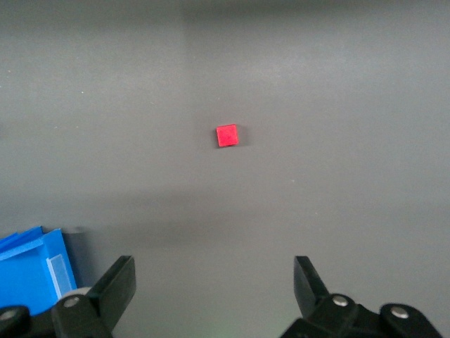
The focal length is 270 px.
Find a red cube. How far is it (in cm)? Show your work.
Location: (227, 133)
Endpoints: (226, 125), (229, 145)
Size in the image = √((229 − 226)² + (145 − 125)²) = 20 px
Actual size ≈ 3.7 cm
Depth = focal length × actual size / size in the image = 270 × 3.7 / 20 = 50.0 cm
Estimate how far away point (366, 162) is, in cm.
54.0
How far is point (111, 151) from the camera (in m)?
0.556
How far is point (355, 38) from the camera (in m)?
0.495
